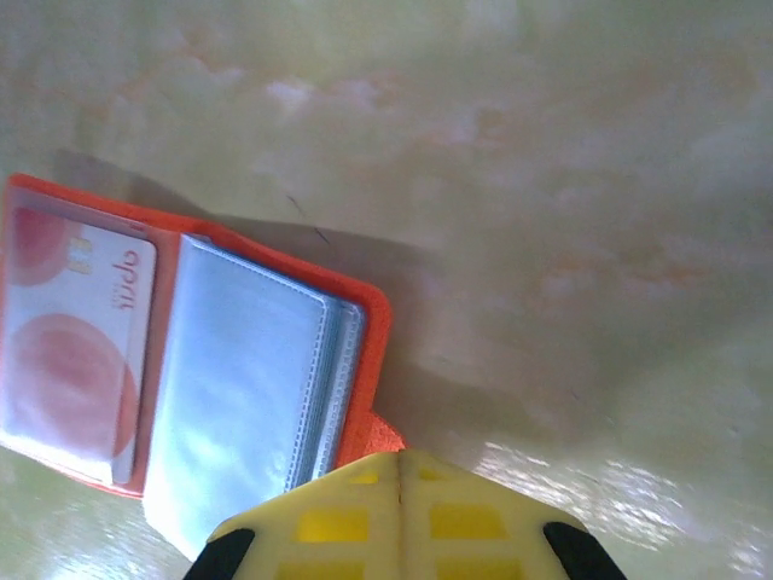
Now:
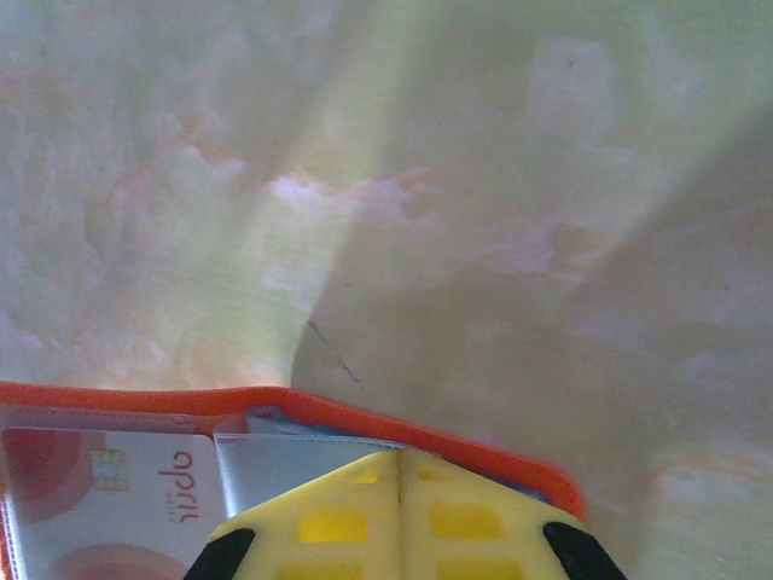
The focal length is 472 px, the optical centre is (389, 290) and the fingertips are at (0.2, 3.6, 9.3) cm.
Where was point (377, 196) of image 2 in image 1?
[351, 93]
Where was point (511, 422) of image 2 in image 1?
[443, 256]
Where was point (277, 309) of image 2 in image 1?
[262, 190]
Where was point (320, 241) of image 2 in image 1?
[303, 130]
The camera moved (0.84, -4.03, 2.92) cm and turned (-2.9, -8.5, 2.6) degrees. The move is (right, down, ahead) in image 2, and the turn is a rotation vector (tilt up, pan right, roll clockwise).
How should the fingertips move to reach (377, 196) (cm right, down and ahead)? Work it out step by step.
Same point in image 1: (351, 93)
Lens distortion: small
Without the rotation = (351, 93) rotated by (2.9, 8.5, -2.6) degrees = (411, 65)
Shift in y = 65 − 196 = -131 px
Pixels from centre = 65 − 290 = -225 px
Depth = (focal length × move down − pixels from centre × move ahead) / shift = (472 × (-4.03) − (-225) × 2.92) / (-131) = (-1902.16 − (-657)) / (-131) = -1245.16 / (-131) = 9.5 cm
Right of the camera = (x − centre x) × depth / focal length = (377 − 389) × 9.5 / 472 = -0.2 cm
Down from the camera = (y − centre y) × depth / focal length = (196 − 290) × 9.5 / 472 = -1.9 cm
From the fingertips = (right, down, depth) − fingertips = (-0.2, -1.9, 9.5) − (0.2, 3.6, 9.3) = (-0.4, -5.5, 0.2) cm
Is that point where the fingertips would close? no
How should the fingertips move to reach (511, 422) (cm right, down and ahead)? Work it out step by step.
Same point in image 1: (443, 256)
Lens distortion: small
Without the rotation = (443, 256) rotated by (2.9, 8.5, -2.6) degrees = (514, 226)
Shift in y = 226 − 422 = -196 px
Pixels from centre = 226 − 290 = -64 px
Depth = (focal length × move down − pixels from centre × move ahead) / shift = (472 × (-4.03) − (-64) × 2.92) / (-196) = (-1902.16 − (-186.88)) / (-196) = -1715.28 / (-196) = 8.8 cm
Right of the camera = (x − centre x) × depth / focal length = (511 − 389) × 8.8 / 472 = 2.3 cm
Down from the camera = (y − centre y) × depth / focal length = (422 − 290) × 8.8 / 472 = 2.5 cm
From the fingertips = (right, down, depth) − fingertips = (2.3, 2.5, 8.8) − (0.2, 3.6, 9.3) = (2.1, -1.1, -0.5) cm
Is that point where the fingertips would close? maybe
